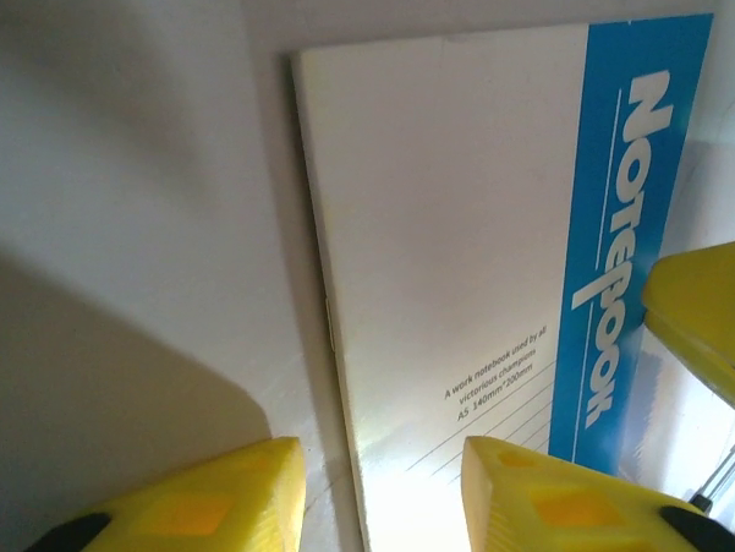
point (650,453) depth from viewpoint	0.24 m
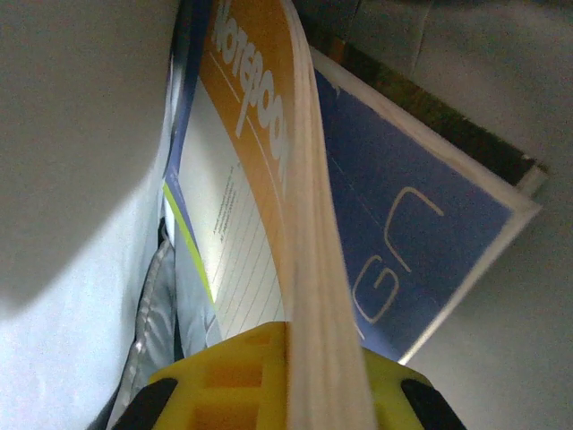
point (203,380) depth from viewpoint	0.06 m
